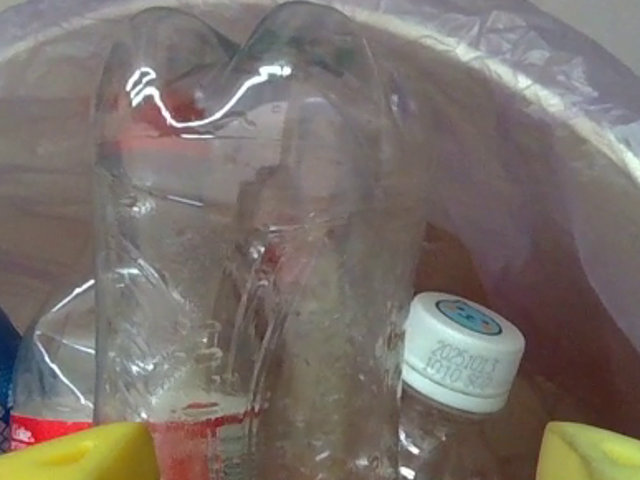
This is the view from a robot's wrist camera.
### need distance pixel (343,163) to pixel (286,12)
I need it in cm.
Around 3.2 cm, point to point.

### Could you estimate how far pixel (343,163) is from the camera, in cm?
Looks like 12.4 cm.

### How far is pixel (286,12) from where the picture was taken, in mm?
Estimated at 126 mm.

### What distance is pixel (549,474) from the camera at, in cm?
About 8.9 cm from the camera.

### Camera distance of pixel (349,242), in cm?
That's 12.6 cm.

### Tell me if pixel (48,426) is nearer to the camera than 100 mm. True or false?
False.

